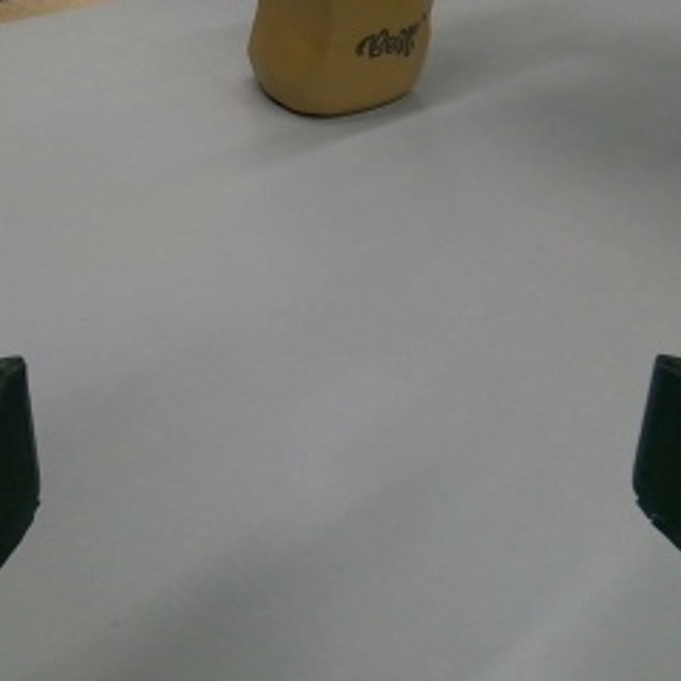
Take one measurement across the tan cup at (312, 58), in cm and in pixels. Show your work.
Physical size ≈ 8.0 cm
Edge pixels: (251, 58), (424, 58)
Apparent size = 424 - 251 = 173 px
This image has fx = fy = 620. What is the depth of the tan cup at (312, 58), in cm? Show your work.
Depth = focal length · physical size / apparent size = 620 · 8.0 / 173 = 28.7 cm
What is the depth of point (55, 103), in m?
0.29
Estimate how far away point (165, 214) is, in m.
0.23
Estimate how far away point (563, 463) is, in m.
0.16
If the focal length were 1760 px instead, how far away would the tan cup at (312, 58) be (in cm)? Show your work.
Depth = focal length · physical size / apparent size = 1760 · 8.0 / 173 = 81.4 cm
